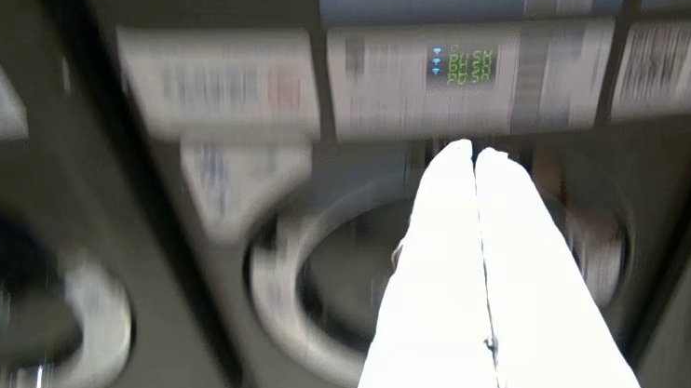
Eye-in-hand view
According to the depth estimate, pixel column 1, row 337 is 92 cm from the camera.
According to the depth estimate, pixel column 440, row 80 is 59 cm from the camera.
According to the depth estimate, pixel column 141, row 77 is 61 cm from the camera.
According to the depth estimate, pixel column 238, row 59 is 59 cm from the camera.
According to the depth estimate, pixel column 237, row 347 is 95 cm from the camera.
